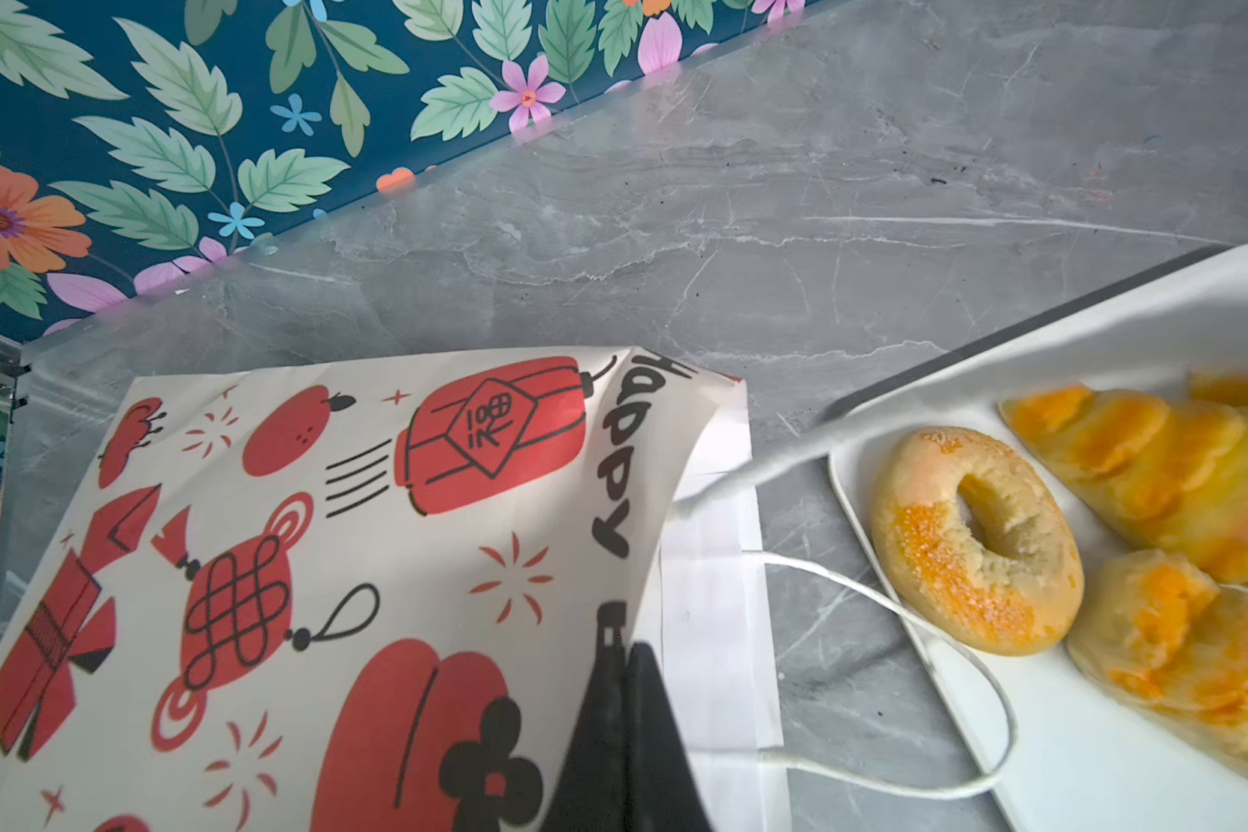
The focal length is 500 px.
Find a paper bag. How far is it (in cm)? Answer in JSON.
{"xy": [300, 636], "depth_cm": 14.5}
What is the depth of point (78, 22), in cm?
28.8
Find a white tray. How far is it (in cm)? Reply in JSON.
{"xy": [1101, 770], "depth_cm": 21.4}
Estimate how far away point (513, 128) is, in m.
0.438
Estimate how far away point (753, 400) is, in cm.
30.1
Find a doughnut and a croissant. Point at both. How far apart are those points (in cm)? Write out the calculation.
Doughnut: at (1001, 592), depth ≈ 21.3 cm
Croissant: at (1186, 648), depth ≈ 19.3 cm
Offset across the image ≈ 5.8 cm
Depth offset = 21.3 − 19.3 = 2.0 cm
Straight-line distance = √(offset across the image² + depth offset²) = √(5.8² + 2.0²) = 6.1 cm
